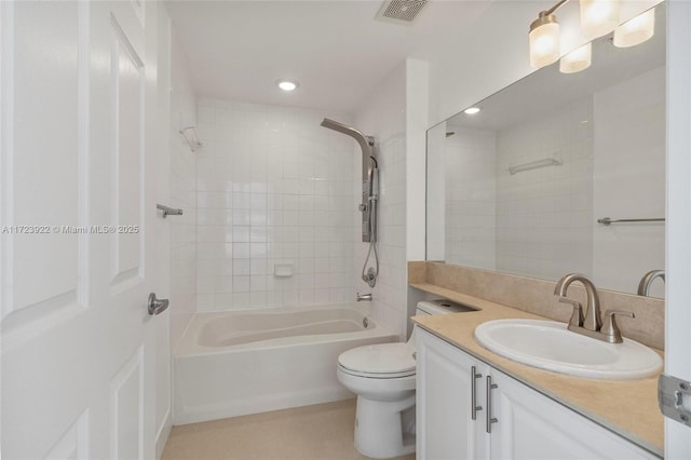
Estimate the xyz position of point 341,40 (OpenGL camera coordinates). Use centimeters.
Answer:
(-2, 118, -200)

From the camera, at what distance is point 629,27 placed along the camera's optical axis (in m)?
1.12

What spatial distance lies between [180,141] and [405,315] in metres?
1.94

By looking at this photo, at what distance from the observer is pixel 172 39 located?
1.85m

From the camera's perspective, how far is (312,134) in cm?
319

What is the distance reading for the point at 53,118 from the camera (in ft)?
1.68

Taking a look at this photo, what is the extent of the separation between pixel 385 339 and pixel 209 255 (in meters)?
1.72

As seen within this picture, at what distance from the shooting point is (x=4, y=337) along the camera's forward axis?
404mm

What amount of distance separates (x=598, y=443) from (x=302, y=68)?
250cm

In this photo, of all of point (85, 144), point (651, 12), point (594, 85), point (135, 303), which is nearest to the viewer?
point (85, 144)

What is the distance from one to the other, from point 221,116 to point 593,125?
2756 millimetres

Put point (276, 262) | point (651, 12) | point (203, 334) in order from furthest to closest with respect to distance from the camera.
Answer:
point (276, 262)
point (203, 334)
point (651, 12)

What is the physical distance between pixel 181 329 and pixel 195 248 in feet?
2.55

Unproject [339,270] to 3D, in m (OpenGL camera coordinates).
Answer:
(-0.06, -0.41, -3.26)

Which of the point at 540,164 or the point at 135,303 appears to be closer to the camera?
the point at 135,303

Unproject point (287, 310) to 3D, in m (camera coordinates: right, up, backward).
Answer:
(-0.55, -0.76, -3.04)

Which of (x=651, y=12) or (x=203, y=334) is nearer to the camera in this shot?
(x=651, y=12)

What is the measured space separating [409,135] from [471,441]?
181 cm

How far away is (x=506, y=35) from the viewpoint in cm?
161

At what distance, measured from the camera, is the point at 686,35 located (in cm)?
44

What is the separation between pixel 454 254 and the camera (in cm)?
210

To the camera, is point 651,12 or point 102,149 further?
point 651,12

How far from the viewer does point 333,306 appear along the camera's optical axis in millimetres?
3195
